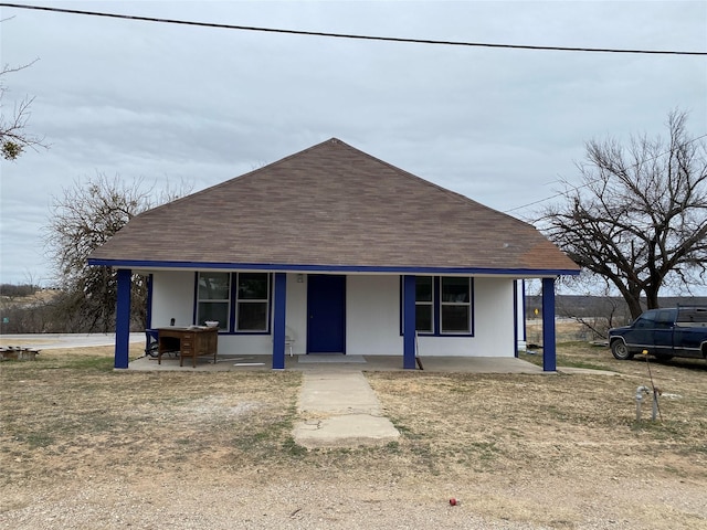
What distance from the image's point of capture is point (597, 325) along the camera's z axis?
87.5ft

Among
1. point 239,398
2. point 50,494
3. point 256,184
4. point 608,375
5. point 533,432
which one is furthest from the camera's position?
point 256,184

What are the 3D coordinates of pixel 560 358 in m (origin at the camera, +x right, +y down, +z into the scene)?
(6.40, 2.88, 16.16)

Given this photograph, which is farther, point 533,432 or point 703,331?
point 703,331

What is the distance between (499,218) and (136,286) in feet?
62.2

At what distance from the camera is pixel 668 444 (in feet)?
20.7

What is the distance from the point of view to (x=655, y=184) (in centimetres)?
2091

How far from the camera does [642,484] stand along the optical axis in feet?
16.3

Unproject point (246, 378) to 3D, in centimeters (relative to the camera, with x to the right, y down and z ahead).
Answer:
(-215, 228, 1052)

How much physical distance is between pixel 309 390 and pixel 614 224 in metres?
17.3

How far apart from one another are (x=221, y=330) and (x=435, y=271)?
599 cm

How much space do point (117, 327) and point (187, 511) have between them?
27.1ft

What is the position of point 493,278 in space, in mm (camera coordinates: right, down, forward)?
(3900, 385, 14594)

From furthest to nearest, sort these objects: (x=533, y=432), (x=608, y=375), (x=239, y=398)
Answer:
(x=608, y=375) > (x=239, y=398) > (x=533, y=432)

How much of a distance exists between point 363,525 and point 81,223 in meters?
26.1

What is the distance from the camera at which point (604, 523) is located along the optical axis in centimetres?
404

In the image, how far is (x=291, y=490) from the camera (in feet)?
15.1

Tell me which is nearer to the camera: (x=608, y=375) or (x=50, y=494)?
(x=50, y=494)

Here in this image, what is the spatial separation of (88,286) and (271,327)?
53.4ft

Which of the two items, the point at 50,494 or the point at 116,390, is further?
the point at 116,390

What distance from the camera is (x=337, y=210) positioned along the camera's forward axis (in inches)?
542

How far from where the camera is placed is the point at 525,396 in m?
9.09

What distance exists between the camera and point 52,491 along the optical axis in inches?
177
